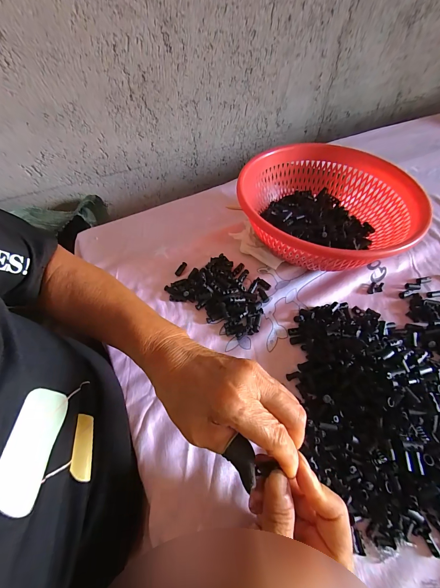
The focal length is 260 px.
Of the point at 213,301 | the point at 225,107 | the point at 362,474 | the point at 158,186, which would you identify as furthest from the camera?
the point at 158,186

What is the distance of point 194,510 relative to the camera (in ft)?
0.803

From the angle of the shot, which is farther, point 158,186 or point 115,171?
point 158,186

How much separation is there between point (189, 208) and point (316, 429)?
1.369 feet

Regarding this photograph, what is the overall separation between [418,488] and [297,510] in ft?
0.406

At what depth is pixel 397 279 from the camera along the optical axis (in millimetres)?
396

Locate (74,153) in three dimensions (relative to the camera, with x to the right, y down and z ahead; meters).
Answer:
(-0.343, -0.331, 0.602)

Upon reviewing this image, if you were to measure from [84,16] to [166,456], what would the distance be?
2.345 feet

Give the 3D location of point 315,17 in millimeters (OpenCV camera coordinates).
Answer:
(223, -648, 612)

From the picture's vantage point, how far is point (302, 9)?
0.588 metres

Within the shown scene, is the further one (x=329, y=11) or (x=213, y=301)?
(x=329, y=11)

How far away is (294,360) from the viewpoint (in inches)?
12.96

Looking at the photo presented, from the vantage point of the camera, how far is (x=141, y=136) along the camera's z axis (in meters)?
0.637

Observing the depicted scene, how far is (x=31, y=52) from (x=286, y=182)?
0.518 metres

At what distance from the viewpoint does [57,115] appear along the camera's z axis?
1.764ft

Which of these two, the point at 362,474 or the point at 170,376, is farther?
the point at 362,474

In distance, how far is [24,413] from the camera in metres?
0.186

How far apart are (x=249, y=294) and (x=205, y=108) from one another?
55.1 centimetres

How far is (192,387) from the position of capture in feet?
0.644

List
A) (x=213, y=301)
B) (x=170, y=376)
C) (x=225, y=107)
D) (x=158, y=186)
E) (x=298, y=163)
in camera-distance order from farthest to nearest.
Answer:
(x=158, y=186), (x=225, y=107), (x=298, y=163), (x=213, y=301), (x=170, y=376)

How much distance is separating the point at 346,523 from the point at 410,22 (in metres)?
1.115

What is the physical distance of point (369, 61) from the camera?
749mm

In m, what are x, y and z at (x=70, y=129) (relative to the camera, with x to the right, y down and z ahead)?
(-0.333, -0.365, 0.565)
